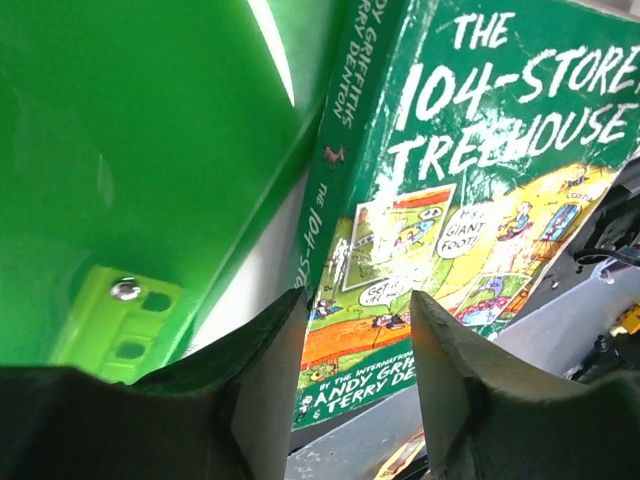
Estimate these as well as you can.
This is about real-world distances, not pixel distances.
The direct distance between the spot at (175, 125) and the spot at (94, 133) works out to 0.8 in.
The depth at the spot at (175, 125) is 4.8 in.
Between the spot at (295, 52) and the spot at (591, 317), the lens is nearest to the spot at (295, 52).
Of the two, the spot at (475, 38) and the spot at (431, 354), the farther is the spot at (475, 38).
The distance from the camera to the spot at (56, 159) is 4.6 in.
Seen from the camera, the spot at (94, 133) lies at a depth of 4.6 in.
The segment joining the spot at (56, 159) and the spot at (591, 317) has a length of 24.3 in.
